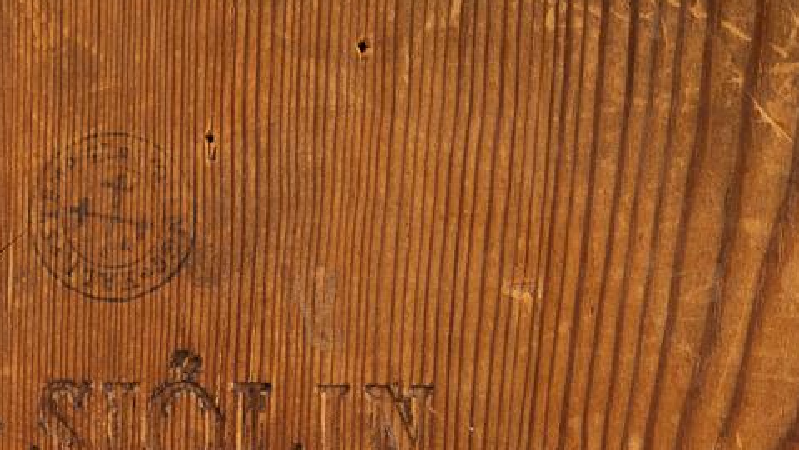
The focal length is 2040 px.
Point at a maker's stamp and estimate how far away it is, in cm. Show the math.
Pixel: (114, 217)
Edges: (92, 135), (135, 297)
Size in the image = sqrt((135 - 92)**2 + (297 - 135)**2) = 168 px
Real size ~ 2.2 cm
Depth = focal length * real size / size in the image = 2040 * 2.2 / 168 = 26.7 cm
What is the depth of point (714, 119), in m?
0.267
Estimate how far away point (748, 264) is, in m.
0.268
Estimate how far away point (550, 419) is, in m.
0.269
